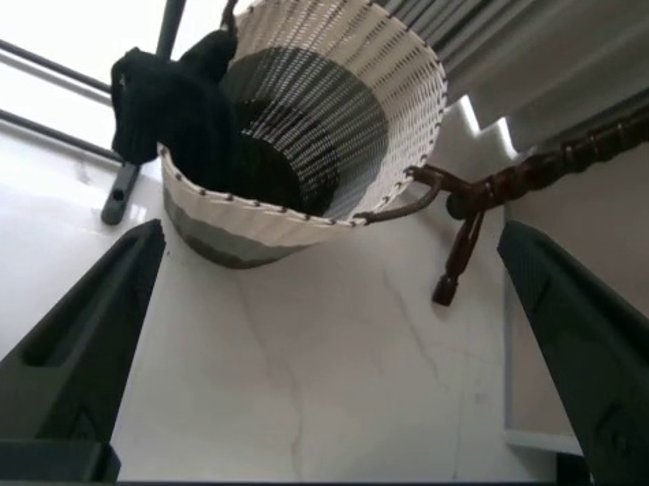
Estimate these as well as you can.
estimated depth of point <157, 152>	22.9 inches.
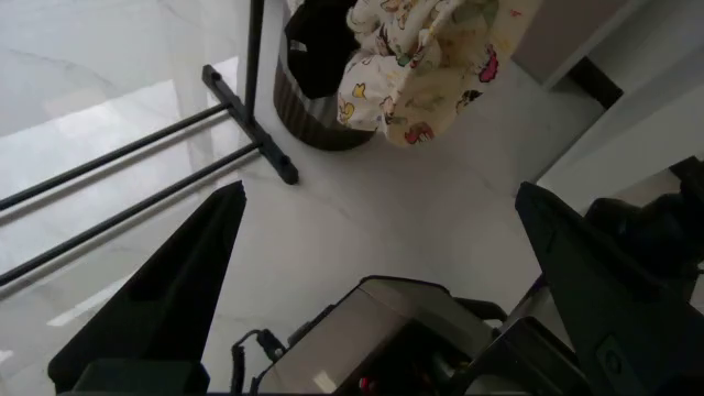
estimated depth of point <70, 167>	31.6 inches.
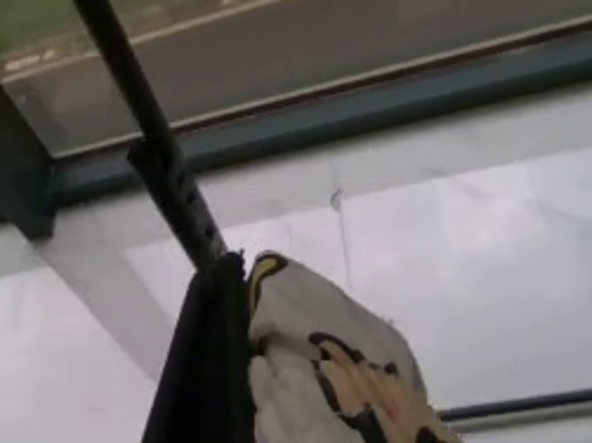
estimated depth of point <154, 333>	55.8 inches.
